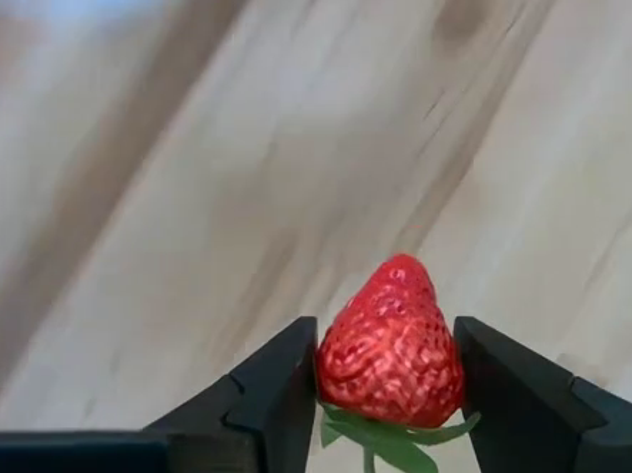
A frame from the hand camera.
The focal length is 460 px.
In this image, the depth of the red strawberry is roughly 0.09m.
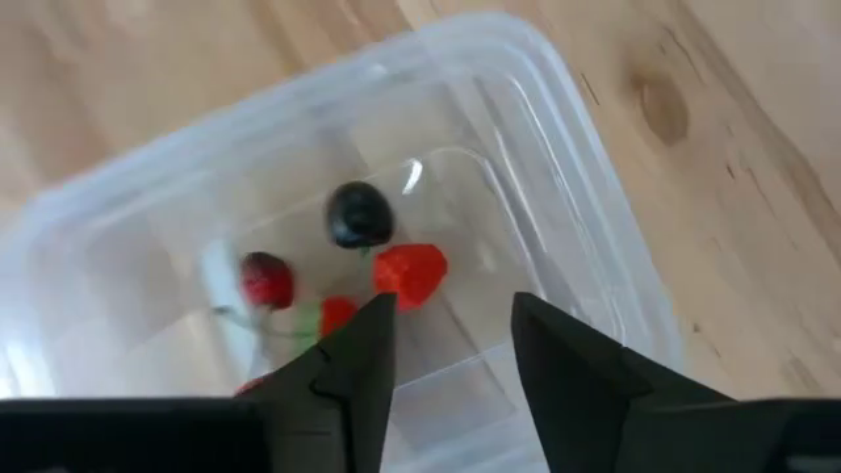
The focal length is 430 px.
In this image, the depth of the dark round berry at (x=360, y=217) is roughly 0.15m.
